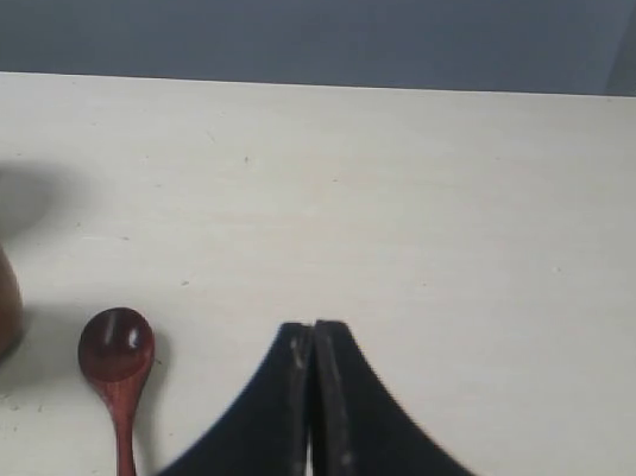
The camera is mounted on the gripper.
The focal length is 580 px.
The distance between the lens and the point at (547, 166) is 21.1 inches.
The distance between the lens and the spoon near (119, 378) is 12.6 inches.
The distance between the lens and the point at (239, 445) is 2.9 inches.
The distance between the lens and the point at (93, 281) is 15.6 inches.
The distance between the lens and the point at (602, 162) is 21.4 inches.
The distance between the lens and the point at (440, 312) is 15.0 inches.
